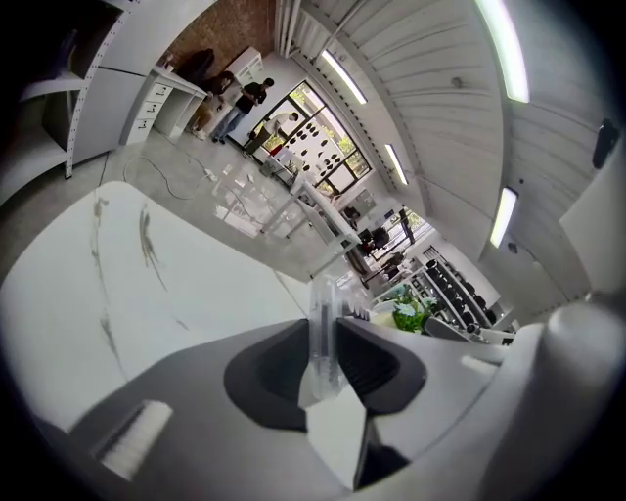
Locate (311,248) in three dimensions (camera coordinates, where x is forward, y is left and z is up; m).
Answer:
(2.460, 0.072, 0.045)

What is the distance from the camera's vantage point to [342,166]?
4.369m

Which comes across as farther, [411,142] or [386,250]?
[386,250]

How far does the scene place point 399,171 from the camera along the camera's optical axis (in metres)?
3.047

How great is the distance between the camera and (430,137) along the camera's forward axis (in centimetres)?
175.8

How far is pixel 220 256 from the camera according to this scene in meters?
0.152

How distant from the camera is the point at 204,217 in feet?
3.548

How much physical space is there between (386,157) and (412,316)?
4.940 metres

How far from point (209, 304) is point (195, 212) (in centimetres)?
134.3

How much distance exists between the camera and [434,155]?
200.8 centimetres

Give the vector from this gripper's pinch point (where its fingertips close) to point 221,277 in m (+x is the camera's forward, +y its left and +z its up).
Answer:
(0.028, 0.107, 0.025)

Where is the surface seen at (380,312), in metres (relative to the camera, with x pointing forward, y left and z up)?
(0.321, -0.156, -0.149)

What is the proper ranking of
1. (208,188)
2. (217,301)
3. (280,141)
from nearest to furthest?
(217,301), (208,188), (280,141)

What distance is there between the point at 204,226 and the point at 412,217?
5433 millimetres

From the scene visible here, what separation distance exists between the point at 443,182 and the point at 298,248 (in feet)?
10.640

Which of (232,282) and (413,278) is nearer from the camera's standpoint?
(232,282)

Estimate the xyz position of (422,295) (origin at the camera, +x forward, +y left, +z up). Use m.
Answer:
(2.836, -2.405, -1.005)

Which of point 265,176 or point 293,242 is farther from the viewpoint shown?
point 265,176

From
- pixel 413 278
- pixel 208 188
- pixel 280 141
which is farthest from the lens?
pixel 280 141

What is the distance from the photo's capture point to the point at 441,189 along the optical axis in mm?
2499

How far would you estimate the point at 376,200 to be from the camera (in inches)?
179.30

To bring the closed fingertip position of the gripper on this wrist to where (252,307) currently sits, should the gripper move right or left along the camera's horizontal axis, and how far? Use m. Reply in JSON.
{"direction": "left", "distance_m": 0.076}

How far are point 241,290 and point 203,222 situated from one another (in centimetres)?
126.3

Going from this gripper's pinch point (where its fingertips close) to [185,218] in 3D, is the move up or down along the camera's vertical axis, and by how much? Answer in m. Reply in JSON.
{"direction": "up", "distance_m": 0.303}

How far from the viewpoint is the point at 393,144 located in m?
2.763

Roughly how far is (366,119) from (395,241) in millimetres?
3867

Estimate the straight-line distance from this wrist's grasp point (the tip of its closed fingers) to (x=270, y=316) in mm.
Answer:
79
